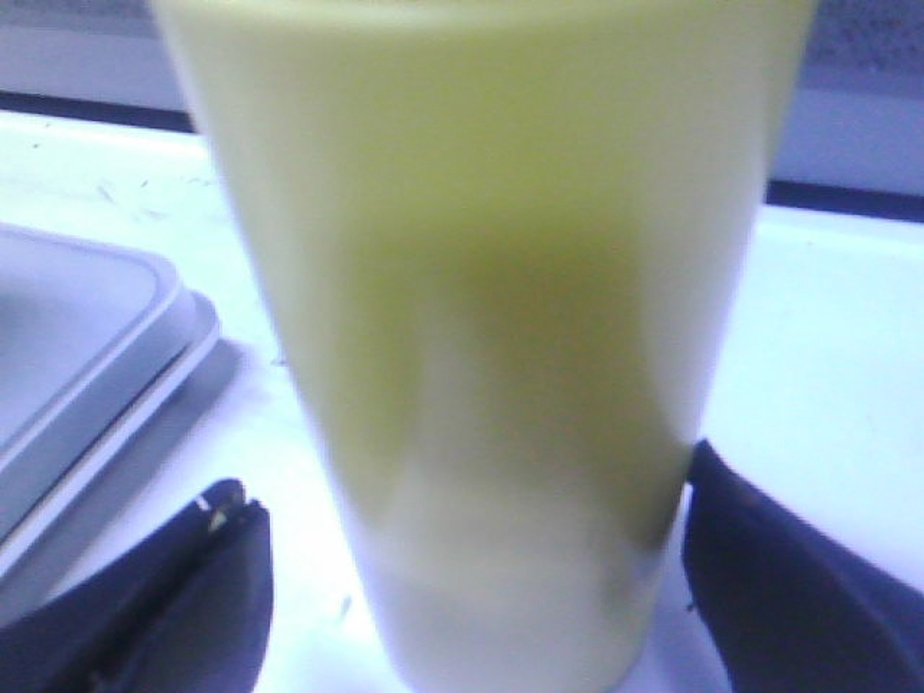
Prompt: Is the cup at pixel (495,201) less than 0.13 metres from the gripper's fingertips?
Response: yep

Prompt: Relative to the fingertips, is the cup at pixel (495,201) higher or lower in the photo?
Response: higher

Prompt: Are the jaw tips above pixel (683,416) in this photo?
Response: nope

